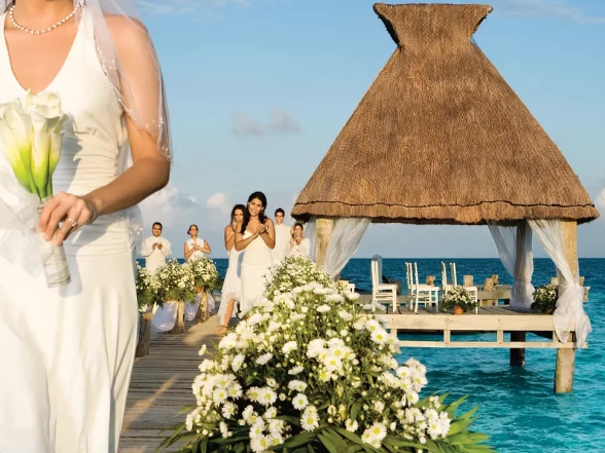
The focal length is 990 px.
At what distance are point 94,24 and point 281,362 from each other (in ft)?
5.67

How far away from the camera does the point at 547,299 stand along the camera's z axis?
20.2m

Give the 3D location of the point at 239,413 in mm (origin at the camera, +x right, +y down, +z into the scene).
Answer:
(-250, 739, 3919)

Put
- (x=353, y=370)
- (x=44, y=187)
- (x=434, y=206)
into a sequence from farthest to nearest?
(x=434, y=206)
(x=353, y=370)
(x=44, y=187)

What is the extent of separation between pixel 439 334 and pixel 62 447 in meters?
34.9

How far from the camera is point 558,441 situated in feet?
58.6

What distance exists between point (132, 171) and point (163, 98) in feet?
0.90

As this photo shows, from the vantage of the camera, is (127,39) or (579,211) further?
(579,211)

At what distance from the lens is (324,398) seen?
12.4ft

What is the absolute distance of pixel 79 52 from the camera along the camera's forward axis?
8.75 feet

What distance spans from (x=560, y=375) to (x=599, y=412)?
44.7 inches

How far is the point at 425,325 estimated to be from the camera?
19032mm

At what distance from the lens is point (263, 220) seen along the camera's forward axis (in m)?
15.5

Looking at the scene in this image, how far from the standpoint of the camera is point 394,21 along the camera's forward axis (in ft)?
76.6

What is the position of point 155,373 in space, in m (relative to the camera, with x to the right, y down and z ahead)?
(-1.72, 1.72, 11.56)

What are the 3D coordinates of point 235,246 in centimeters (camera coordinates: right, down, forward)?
(-108, 31, 1577)

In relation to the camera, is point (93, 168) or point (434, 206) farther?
point (434, 206)

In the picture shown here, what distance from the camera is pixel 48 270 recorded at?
2.49 metres

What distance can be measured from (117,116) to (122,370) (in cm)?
71

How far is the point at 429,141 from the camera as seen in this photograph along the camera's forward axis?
21.1 meters

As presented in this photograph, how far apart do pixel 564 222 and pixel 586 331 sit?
219 centimetres

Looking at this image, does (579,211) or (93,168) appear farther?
(579,211)

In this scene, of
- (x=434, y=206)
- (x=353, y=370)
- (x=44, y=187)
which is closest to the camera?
(x=44, y=187)
